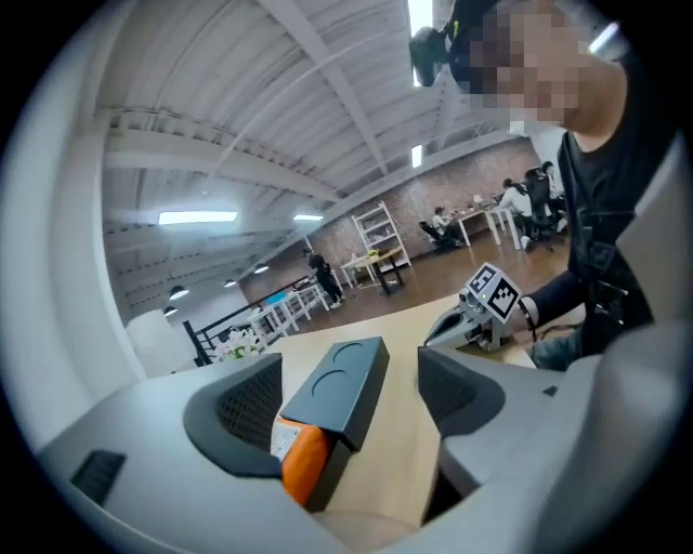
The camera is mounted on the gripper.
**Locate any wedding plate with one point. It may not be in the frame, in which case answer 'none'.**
none

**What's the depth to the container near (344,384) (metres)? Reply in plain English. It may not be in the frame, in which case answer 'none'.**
It's 0.26 metres away.

